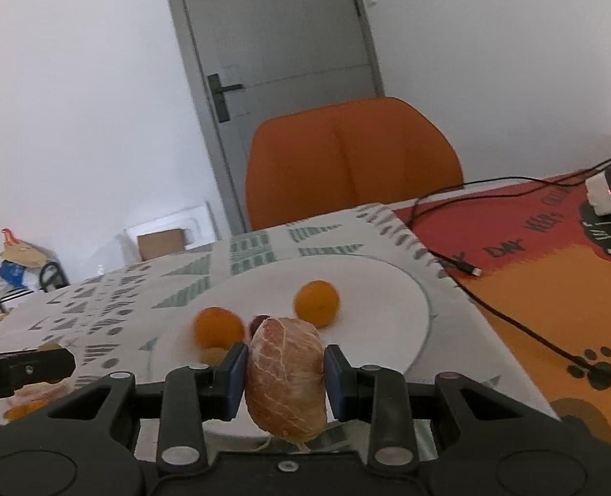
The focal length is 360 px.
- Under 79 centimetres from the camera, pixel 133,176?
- no
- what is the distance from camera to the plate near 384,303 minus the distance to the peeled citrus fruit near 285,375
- 16.2 centimetres
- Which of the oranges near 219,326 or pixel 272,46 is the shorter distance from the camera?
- the oranges near 219,326
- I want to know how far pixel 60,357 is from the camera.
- 16.6 centimetres
